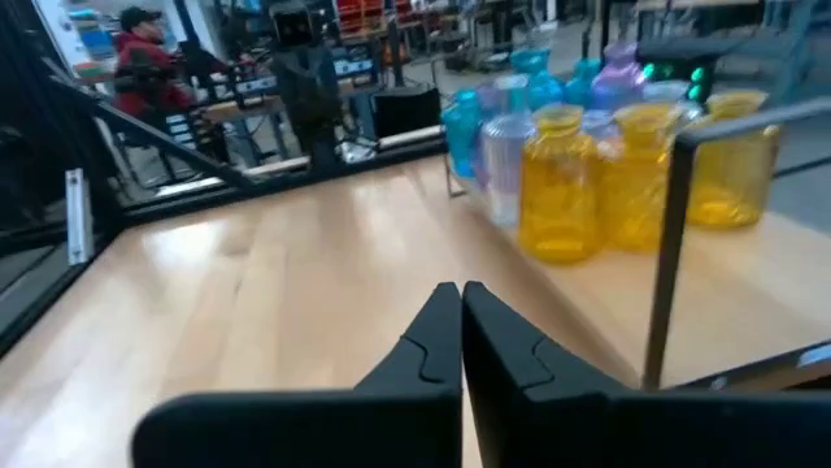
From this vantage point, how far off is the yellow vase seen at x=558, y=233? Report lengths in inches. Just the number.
12.8

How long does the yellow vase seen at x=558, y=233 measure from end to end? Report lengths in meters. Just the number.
0.119

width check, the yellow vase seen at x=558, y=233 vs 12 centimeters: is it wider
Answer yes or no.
No

